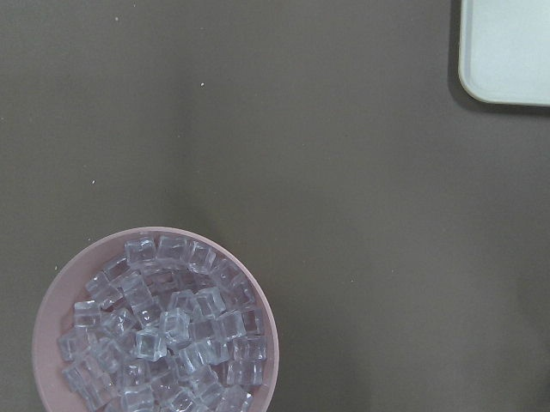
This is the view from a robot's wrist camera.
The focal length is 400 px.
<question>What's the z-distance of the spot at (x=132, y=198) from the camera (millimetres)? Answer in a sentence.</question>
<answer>That's 419 mm.</answer>
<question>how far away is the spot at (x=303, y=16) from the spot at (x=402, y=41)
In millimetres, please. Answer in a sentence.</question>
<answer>My estimate is 106 mm.</answer>
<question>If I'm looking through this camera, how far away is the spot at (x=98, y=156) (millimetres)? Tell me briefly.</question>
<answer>Close to 423 mm.</answer>
